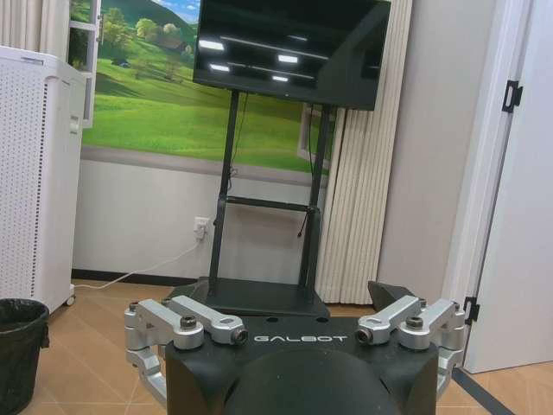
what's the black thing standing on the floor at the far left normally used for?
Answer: it's for throwing away trash.
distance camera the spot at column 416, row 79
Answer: 6.1 ft
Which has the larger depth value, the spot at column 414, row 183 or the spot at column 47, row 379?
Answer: the spot at column 414, row 183
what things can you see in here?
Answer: tv on a stand, trash bin, white appliance, curtains, landscape picture, door, gripper
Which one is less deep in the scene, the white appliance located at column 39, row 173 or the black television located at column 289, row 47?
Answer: the white appliance
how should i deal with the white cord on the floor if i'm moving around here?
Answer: step over it, don't tug it
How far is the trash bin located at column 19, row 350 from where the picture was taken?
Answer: 2.8 ft
